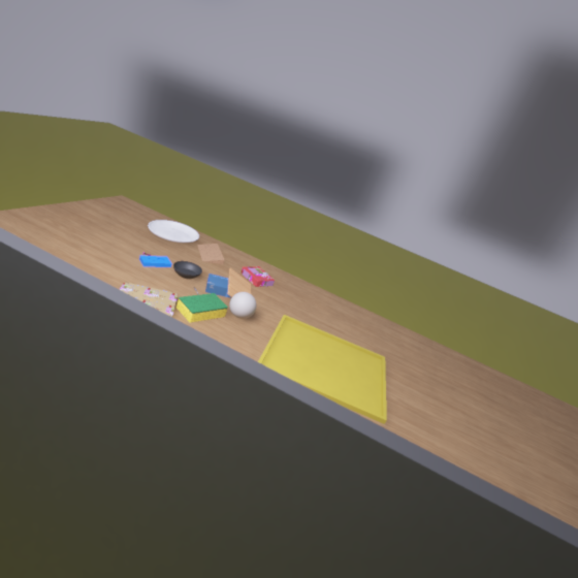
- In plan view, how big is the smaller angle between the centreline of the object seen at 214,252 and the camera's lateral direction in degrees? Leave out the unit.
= 70
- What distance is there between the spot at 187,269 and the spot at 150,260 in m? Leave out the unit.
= 0.10
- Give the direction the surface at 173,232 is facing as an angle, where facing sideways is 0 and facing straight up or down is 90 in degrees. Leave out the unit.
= 90
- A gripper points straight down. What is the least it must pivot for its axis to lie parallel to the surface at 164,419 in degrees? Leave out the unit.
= 0
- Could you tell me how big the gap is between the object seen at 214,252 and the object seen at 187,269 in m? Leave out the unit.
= 0.09
